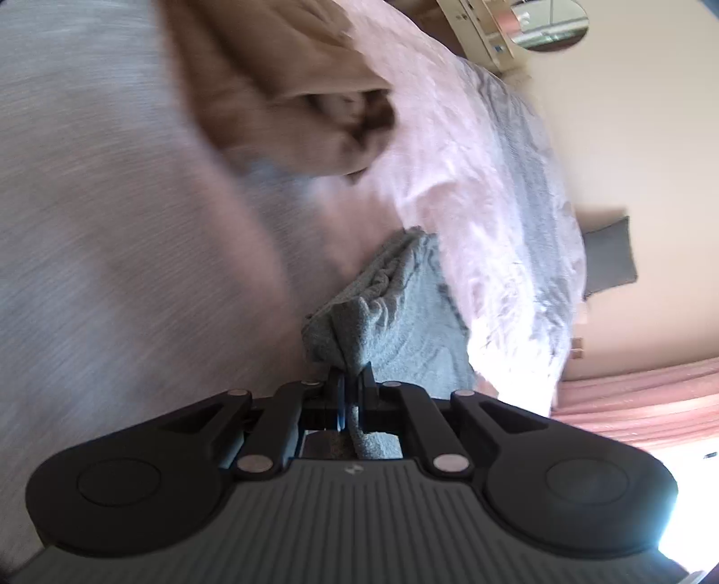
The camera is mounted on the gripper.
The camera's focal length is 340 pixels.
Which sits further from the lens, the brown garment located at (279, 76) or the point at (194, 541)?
That would be the brown garment located at (279, 76).
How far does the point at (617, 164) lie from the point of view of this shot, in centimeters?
I'd say 138 cm.
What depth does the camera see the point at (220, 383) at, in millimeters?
166 mm.
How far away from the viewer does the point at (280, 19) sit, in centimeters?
Its depth is about 18 cm.
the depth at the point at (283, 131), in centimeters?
Somewhere near 21 cm.
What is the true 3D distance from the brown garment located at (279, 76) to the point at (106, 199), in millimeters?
Around 126 mm.
